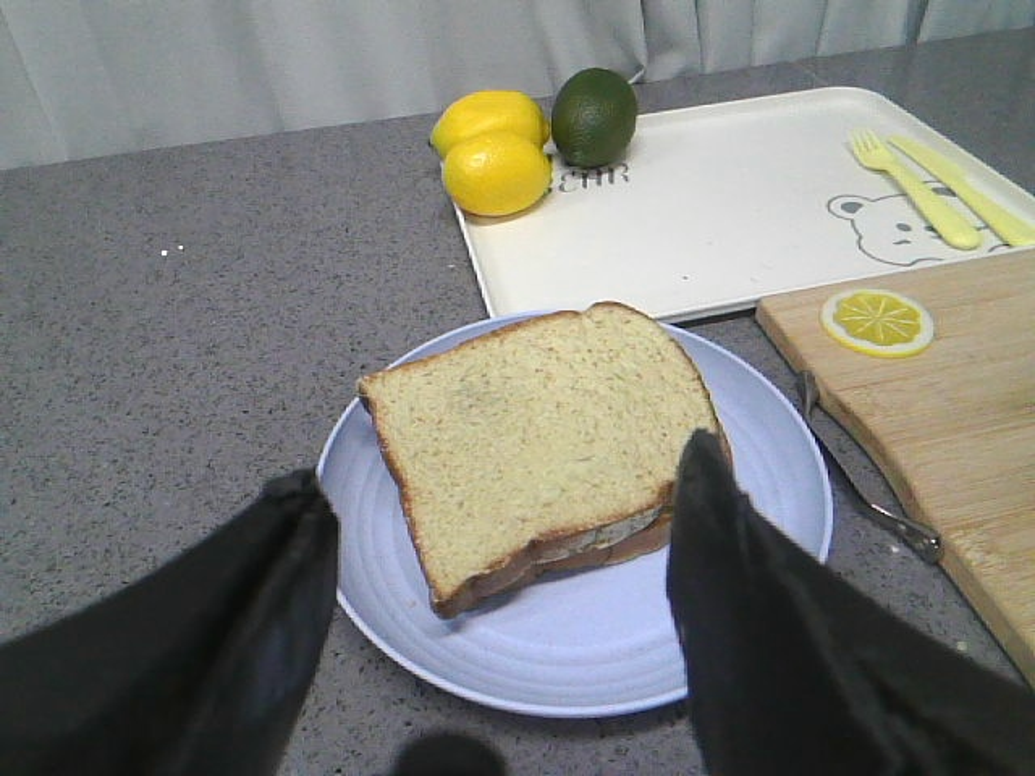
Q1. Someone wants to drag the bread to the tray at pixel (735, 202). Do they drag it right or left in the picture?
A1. right

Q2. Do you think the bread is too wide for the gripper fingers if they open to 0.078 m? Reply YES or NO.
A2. YES

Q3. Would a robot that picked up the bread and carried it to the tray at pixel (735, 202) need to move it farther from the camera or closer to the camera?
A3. farther

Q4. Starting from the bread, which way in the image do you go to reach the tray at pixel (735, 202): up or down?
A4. up

